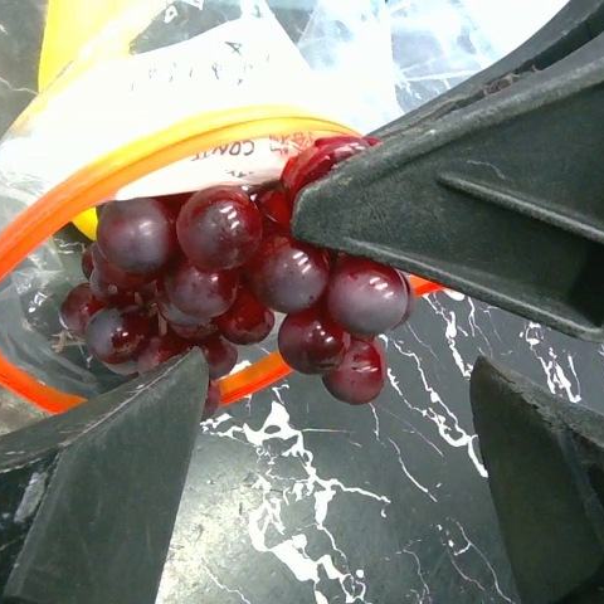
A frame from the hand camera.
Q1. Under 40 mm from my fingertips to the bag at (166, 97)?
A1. no

